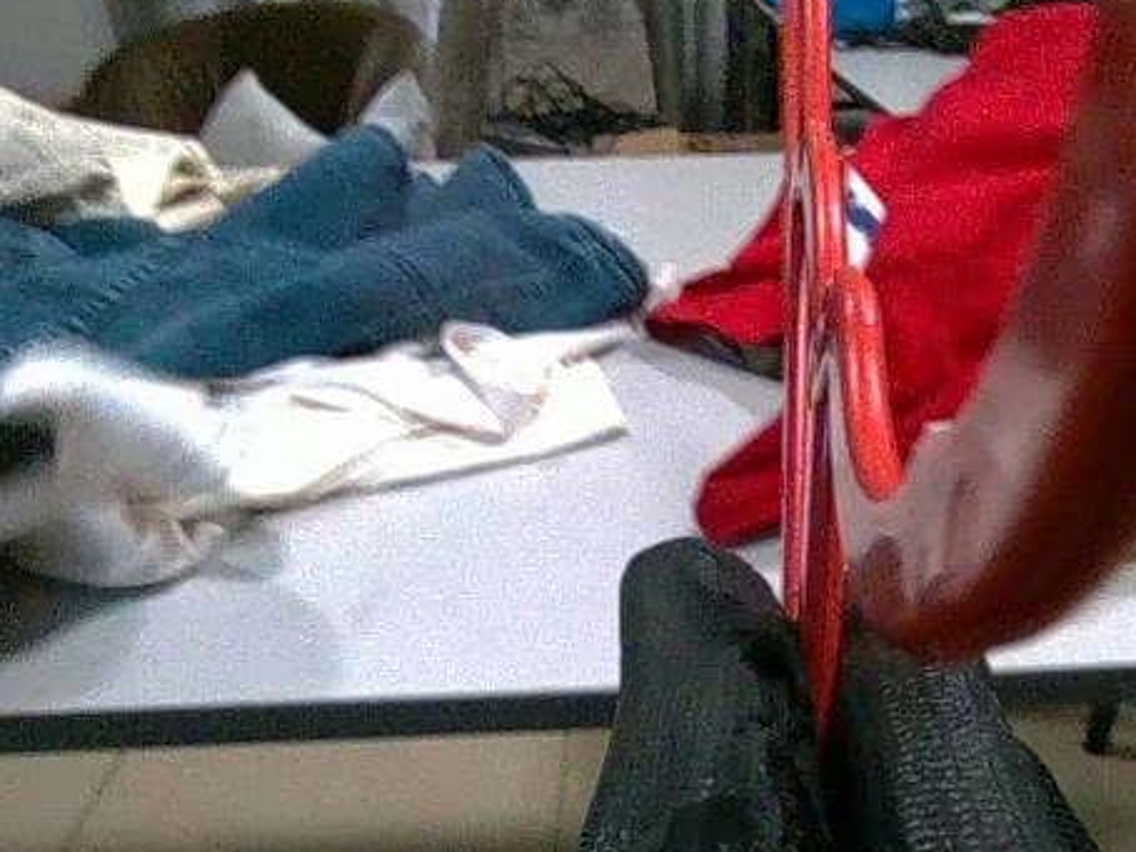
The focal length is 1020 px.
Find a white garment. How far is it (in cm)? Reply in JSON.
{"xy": [166, 460], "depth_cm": 29.9}
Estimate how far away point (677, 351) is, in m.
0.498
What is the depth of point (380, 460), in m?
0.387
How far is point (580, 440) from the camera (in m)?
0.410
